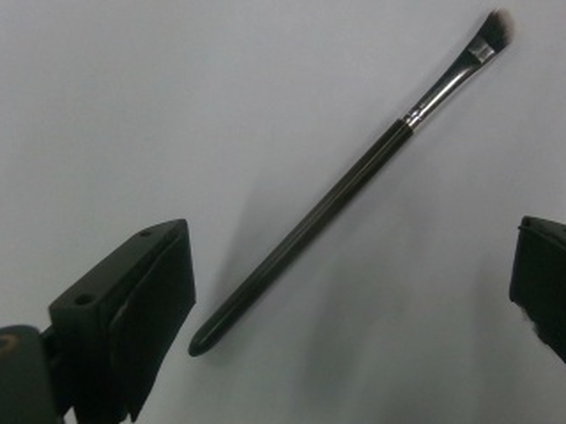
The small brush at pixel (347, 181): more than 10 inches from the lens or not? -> No.
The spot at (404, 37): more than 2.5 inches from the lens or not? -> Yes.
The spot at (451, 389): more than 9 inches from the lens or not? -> No.
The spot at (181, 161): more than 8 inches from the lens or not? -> No.
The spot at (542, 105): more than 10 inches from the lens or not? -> No.
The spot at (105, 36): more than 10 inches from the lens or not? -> No.
